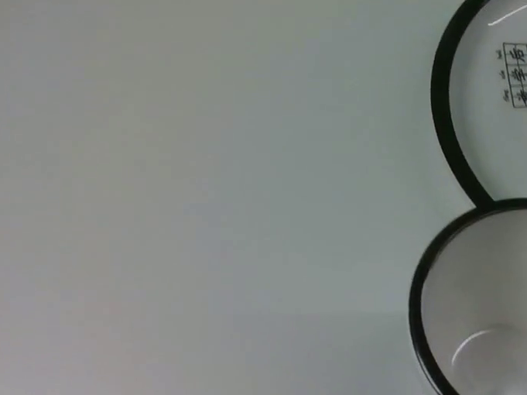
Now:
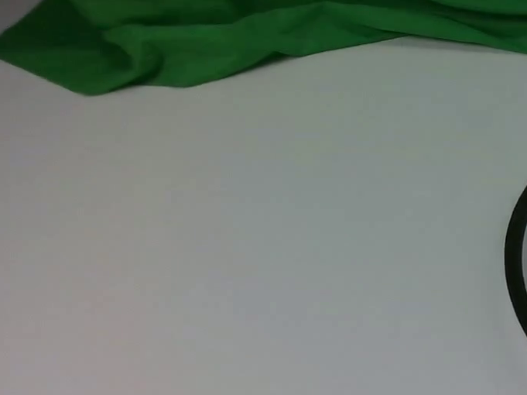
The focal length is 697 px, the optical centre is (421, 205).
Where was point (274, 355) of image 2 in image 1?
[173, 167]
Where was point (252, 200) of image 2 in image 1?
[153, 0]
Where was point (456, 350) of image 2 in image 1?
[371, 174]
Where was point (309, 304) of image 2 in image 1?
[214, 117]
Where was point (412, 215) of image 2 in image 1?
[334, 31]
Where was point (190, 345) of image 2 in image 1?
[79, 150]
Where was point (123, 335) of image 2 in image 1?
[1, 136]
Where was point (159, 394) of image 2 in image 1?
[42, 200]
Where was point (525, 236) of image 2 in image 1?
[454, 59]
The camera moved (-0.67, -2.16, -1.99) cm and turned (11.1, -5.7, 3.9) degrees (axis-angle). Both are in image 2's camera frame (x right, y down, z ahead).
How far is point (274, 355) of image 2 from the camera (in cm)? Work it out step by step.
In image 1: (173, 167)
Lens distortion: small
Corrected for the turn = (173, 167) rotated by (-11.1, 5.7, -3.9) degrees = (249, 316)
Shift in y = 316 - 355 = -39 px
Pixels from centre = 316 - 205 = 111 px
Depth = (focal length · move down - pixels from centre · move ahead) / shift = (697 · (-2.16) - 111 · (-1.99)) / (-39) = (-1505.52 - (-220.89)) / (-39) = -1284.63 / (-39) = 32.9 cm
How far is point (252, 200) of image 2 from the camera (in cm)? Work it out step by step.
In image 1: (153, 0)
Lens distortion: small
Corrected for the turn = (153, 0) rotated by (-11.1, 5.7, -3.9) degrees = (230, 160)
Shift in y = 160 - 200 = -40 px
Pixels from centre = 160 - 205 = -45 px
Depth = (focal length · move down - pixels from centre · move ahead) / shift = (697 · (-2.16) - (-45) · (-1.99)) / (-40) = (-1505.52 - 89.55) / (-40) = -1595.07 / (-40) = 39.9 cm
